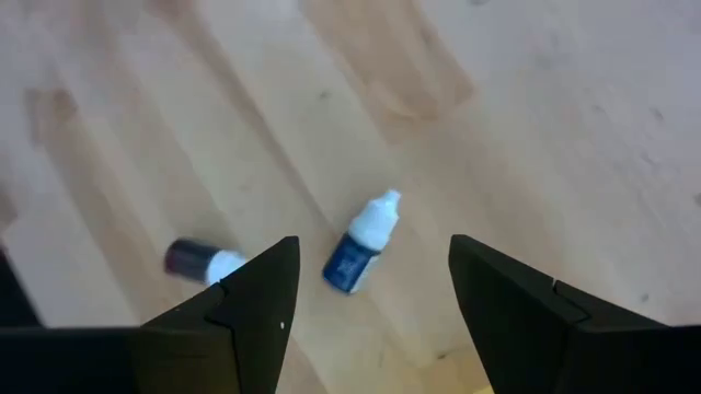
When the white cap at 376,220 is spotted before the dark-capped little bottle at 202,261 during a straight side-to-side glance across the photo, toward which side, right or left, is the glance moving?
left
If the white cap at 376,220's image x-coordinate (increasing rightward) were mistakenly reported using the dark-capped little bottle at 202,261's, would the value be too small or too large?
too small
